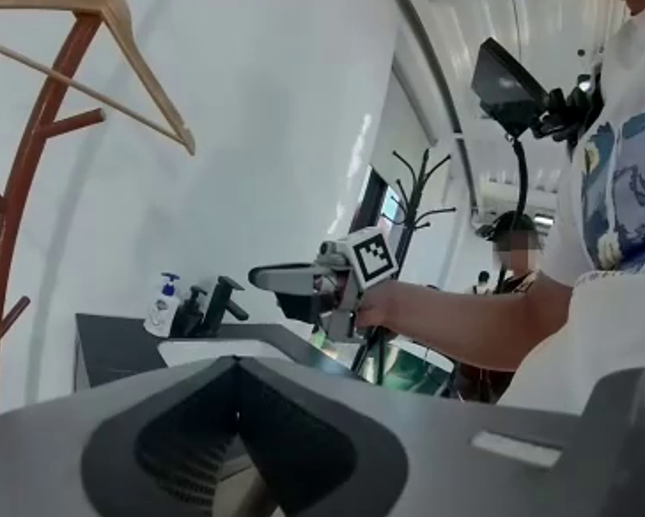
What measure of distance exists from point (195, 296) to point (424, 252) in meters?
2.779

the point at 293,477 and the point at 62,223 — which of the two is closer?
the point at 293,477

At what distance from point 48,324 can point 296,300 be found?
620mm

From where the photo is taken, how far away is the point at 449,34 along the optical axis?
63.42 inches

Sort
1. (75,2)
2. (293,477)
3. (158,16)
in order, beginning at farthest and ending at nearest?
1. (158,16)
2. (75,2)
3. (293,477)

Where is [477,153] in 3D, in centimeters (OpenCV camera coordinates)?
(199.2, -123.8, 318.8)

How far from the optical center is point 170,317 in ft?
2.005

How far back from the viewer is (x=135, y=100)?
455 millimetres

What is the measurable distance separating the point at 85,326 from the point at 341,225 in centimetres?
109.9

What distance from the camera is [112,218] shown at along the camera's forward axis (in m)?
0.498

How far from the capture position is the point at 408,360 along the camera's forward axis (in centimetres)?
193.9

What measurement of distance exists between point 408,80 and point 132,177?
217.4 centimetres

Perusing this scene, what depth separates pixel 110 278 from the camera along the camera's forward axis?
53.4 centimetres

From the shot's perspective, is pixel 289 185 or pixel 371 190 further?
pixel 371 190

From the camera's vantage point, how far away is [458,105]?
2.264 meters

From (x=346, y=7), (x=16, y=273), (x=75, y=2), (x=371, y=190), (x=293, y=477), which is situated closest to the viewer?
(x=293, y=477)

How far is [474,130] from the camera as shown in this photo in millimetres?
2648

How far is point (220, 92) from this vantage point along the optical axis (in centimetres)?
62.6

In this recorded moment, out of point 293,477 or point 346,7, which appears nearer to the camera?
point 293,477

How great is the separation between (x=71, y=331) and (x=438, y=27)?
2479mm

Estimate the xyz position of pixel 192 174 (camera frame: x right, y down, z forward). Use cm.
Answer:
(-34.3, -22.9, 63.7)

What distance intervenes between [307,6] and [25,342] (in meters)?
1.428

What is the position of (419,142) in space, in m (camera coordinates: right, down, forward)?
(0.960, -1.067, 2.476)
